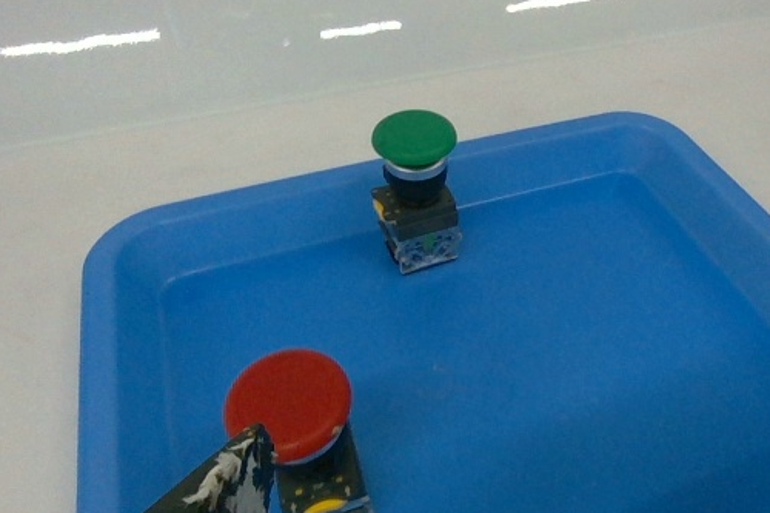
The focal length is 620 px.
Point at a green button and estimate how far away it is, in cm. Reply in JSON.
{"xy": [413, 140], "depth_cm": 27.3}
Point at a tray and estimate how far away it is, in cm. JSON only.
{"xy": [578, 392], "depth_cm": 27.9}
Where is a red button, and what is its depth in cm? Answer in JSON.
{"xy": [293, 392], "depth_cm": 18.8}
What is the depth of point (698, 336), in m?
0.303
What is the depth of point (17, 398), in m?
0.270
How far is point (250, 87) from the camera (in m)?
0.439
